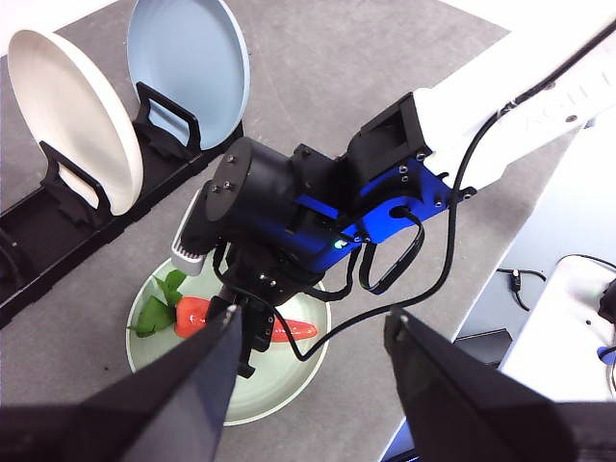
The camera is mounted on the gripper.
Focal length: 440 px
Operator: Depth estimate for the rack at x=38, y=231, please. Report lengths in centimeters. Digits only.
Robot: 50.8
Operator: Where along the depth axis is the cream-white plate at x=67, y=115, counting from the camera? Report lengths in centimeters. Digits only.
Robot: 49.0
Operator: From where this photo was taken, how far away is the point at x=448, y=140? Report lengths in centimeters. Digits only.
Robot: 23.9
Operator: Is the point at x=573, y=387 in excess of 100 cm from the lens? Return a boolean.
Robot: false
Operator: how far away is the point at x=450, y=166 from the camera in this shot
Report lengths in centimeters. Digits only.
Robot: 25.2
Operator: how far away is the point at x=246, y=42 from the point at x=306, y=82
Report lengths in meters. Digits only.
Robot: 0.144
